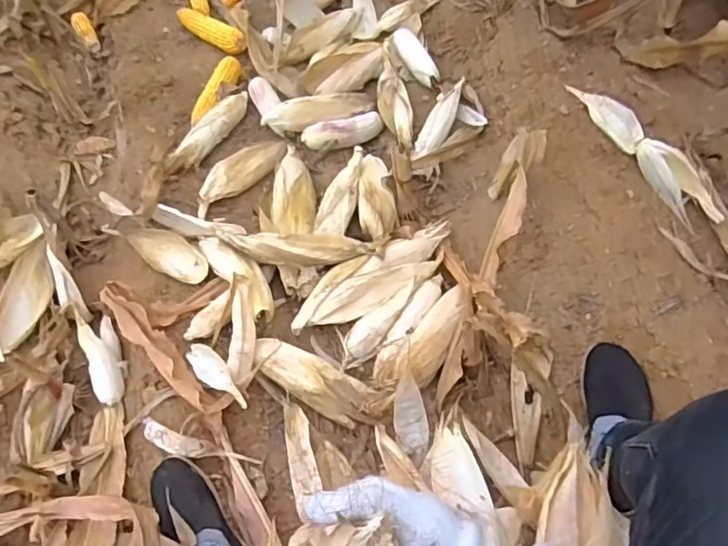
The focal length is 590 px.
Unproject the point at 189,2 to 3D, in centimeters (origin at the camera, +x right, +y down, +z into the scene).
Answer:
(-46.3, -71.6, 157.8)

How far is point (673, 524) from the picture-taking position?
1.433ft

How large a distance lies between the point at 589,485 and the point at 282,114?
0.886 meters

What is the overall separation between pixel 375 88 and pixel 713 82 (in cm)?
71.2

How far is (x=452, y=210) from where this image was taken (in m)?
1.159

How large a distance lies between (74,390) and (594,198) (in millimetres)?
972

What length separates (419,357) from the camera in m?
0.917

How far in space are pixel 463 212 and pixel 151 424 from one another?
2.254 ft

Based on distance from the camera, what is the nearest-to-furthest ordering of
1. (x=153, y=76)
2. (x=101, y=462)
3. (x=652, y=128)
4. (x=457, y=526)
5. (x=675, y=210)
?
(x=457, y=526)
(x=101, y=462)
(x=675, y=210)
(x=652, y=128)
(x=153, y=76)

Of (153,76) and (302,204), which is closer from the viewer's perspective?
(302,204)

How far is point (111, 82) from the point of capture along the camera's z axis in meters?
1.446

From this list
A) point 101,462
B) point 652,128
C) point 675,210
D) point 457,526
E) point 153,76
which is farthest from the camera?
point 153,76

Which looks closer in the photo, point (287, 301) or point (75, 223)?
point (287, 301)

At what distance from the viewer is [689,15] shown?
1390mm

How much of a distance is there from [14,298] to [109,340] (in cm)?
19.3

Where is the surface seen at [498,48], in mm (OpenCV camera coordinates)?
(289, -485, 1320)

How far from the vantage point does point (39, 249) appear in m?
1.114

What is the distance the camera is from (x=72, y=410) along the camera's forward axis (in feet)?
3.269

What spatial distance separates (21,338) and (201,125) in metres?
0.557

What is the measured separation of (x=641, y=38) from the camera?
1359mm

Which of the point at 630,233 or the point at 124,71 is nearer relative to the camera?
the point at 630,233

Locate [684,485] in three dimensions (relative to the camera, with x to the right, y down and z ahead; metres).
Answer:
(0.238, 0.158, 0.443)

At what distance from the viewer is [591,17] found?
53.84 inches
